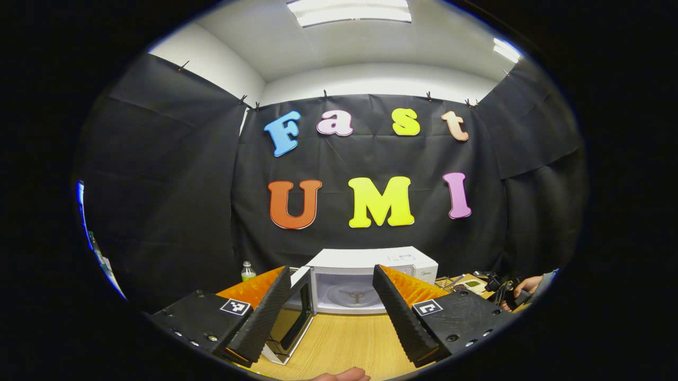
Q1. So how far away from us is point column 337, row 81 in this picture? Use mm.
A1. 1490 millimeters

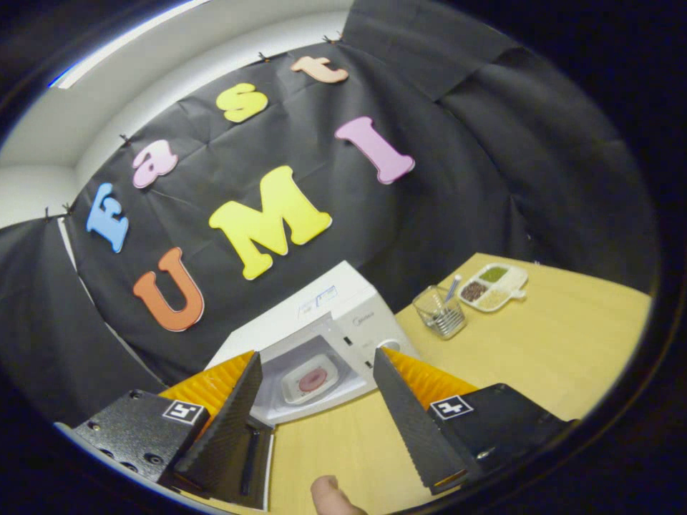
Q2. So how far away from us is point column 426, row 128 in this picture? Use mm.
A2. 743 millimeters

